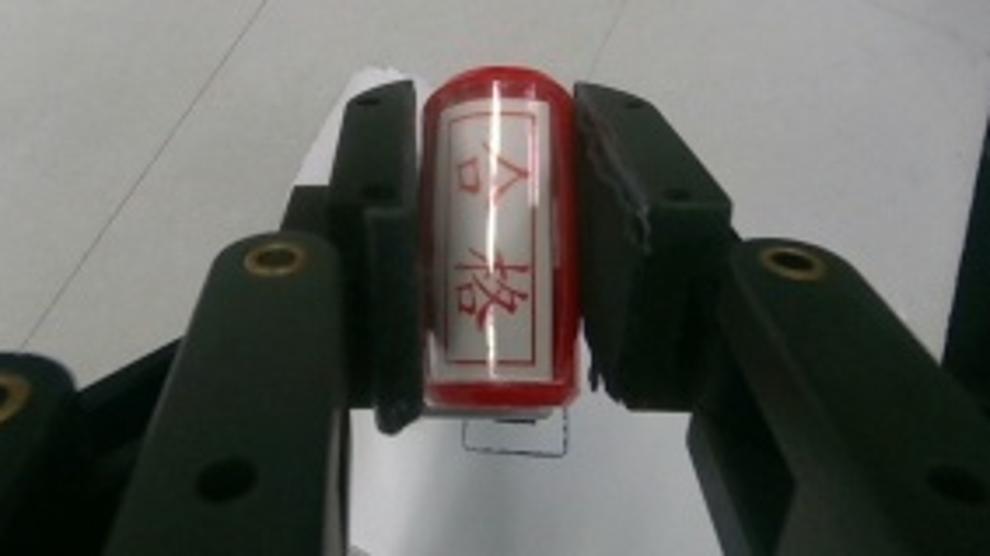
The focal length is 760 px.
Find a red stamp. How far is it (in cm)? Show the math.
Location: (498, 260)
Edges: (500, 68), (500, 407)
Span in the image = 407 - 68 = 339 px
Real span ≈ 4.7 cm
Distance = focal length · real span / span in the image = 760 · 4.7 / 339 = 10.5 cm
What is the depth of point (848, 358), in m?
0.065
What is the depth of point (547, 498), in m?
0.168
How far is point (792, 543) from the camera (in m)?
0.064
